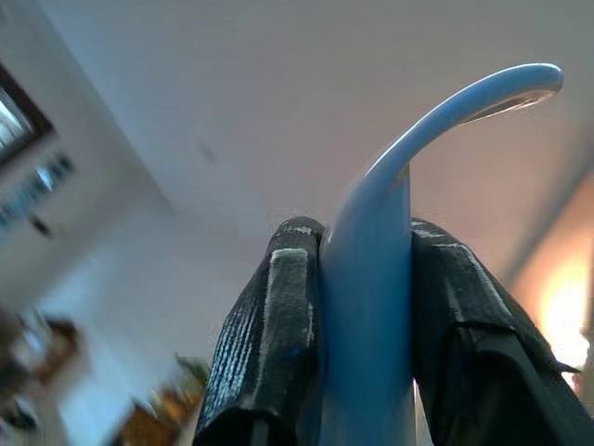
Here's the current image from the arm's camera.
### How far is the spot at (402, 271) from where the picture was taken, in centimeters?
About 7.2 centimeters.

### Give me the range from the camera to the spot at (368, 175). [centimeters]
Estimated at 7.1 centimeters.

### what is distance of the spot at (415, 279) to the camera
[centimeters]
Close to 7.2 centimeters.

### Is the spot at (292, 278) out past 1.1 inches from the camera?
Yes

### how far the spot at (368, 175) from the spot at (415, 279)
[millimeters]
It's about 22 millimeters.

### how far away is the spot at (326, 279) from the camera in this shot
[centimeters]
Its depth is about 7.5 centimeters.

